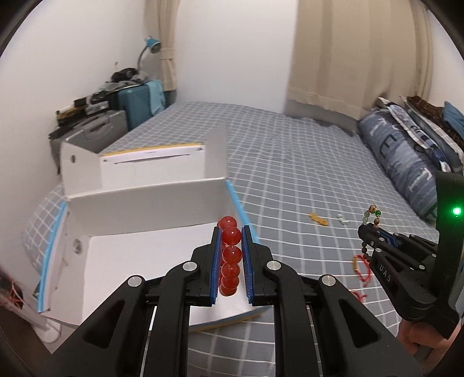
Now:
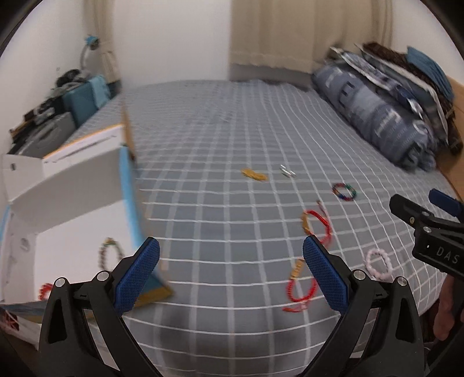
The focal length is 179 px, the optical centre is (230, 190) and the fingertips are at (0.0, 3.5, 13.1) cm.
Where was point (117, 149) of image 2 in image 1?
[223, 180]
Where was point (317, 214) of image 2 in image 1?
[363, 258]
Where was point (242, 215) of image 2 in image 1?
[313, 253]
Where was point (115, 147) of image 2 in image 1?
[220, 178]
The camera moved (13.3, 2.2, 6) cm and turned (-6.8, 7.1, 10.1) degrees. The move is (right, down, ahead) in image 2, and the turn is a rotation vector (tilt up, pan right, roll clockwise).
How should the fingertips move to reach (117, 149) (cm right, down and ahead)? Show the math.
In image 1: (223, 180)
Lens distortion: too large to triangulate
Estimated depth ≈ 25.9 cm
Right of the camera ≈ -19.5 cm
Down from the camera ≈ -7.1 cm
From the fingertips = (right, down, depth) − fingertips = (-19.5, -7.1, 25.9) − (0.0, 3.5, 13.1) = (-19.5, -10.6, 12.8) cm
Between the fingers? no
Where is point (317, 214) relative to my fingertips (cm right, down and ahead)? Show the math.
In image 1: (363, 258)
Lens distortion: too large to triangulate
Estimated depth ≈ 31.1 cm
Right of the camera ≈ 16.6 cm
Down from the camera ≈ 4.6 cm
From the fingertips = (right, down, depth) − fingertips = (16.6, 4.6, 31.1) − (0.0, 3.5, 13.1) = (16.6, 1.1, 18.0) cm
Between the fingers? no
